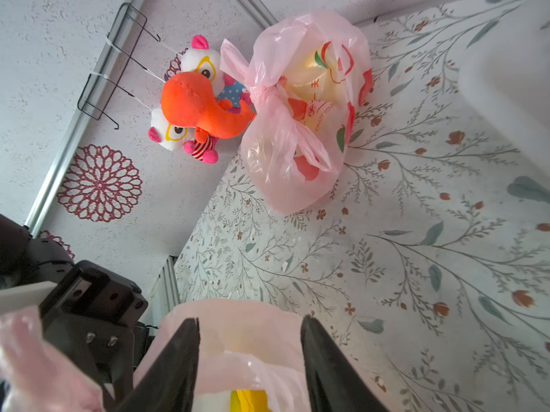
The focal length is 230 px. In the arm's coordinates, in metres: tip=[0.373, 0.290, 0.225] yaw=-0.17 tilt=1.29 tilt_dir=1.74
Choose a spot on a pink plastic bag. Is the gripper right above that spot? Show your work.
Pink plastic bag: pixel (302, 76)
Going straight down, the gripper lands at: (433, 369)
Gap right in the picture ≈ 0.006 m, ignoring height (the point only appears left of the landing spot because of the viewpoint)
Gap up in the picture ≈ 0.344 m
Picture right, in the arm's axes = (cos(yaw), sin(yaw)) = (cos(-0.17), sin(-0.17)) = (0.986, -0.169)
Picture up, in the arm's axes = (-sin(yaw), cos(yaw)) = (0.169, 0.986)
Move = gap right · picture right + gap up · picture up = 0.006 · (0.986, -0.169) + 0.344 · (0.169, 0.986) = (0.064, 0.338) m
Goal = tip + move = (0.373, 0.290) + (0.064, 0.338) = (0.437, 0.628) m
Distance to move = √(0.064² + 0.338²) = 0.344 m
Lined up (within 0.02 m)? 0.344 ≥ 0.02, so no
